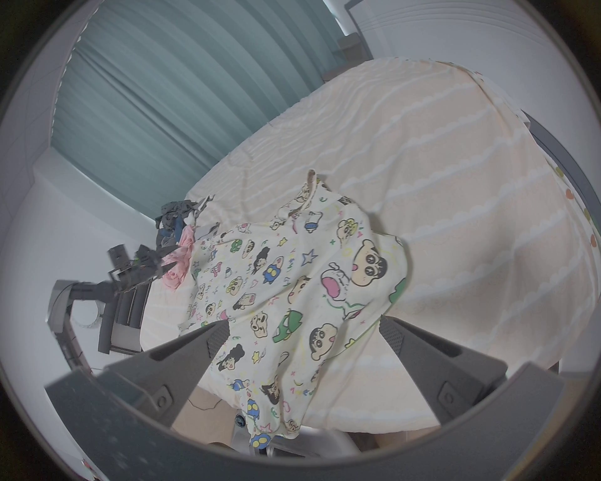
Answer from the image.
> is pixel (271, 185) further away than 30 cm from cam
Yes
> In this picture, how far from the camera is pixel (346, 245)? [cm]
About 19.7 cm
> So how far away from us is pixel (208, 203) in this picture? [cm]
About 79.0 cm
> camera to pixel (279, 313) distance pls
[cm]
About 24.4 cm
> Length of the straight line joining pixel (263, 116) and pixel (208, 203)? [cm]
About 97.8 cm
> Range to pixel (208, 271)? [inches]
About 17.7 in
